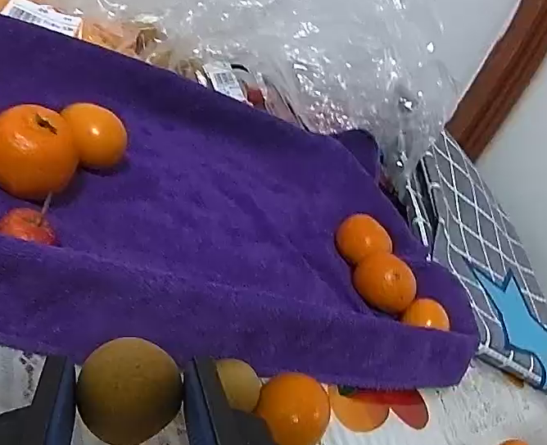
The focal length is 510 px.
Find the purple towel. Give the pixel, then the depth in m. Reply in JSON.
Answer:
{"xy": [201, 207], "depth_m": 0.285}

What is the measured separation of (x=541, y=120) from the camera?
69.5 centimetres

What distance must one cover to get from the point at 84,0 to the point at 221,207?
202 mm

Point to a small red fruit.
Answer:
[27, 225]

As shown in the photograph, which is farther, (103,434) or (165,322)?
(165,322)

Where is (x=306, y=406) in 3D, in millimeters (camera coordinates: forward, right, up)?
(179, 15, -67)

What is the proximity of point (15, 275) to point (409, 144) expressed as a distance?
0.415m

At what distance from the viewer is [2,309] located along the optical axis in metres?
0.138

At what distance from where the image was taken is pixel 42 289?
0.142 metres

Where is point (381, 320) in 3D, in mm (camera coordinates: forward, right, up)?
(239, 54, -46)

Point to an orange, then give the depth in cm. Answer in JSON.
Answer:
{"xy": [293, 412], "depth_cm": 17.5}

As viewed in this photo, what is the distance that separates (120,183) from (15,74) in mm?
104

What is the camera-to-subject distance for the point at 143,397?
109 mm

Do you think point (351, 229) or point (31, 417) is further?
point (351, 229)

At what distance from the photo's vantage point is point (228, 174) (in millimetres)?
338

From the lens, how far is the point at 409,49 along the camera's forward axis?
431 mm

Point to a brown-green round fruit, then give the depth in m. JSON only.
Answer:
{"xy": [129, 392], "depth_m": 0.108}

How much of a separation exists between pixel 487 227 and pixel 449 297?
252mm

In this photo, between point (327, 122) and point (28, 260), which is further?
point (327, 122)

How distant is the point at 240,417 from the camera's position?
0.306ft

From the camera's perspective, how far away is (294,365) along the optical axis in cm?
21.4
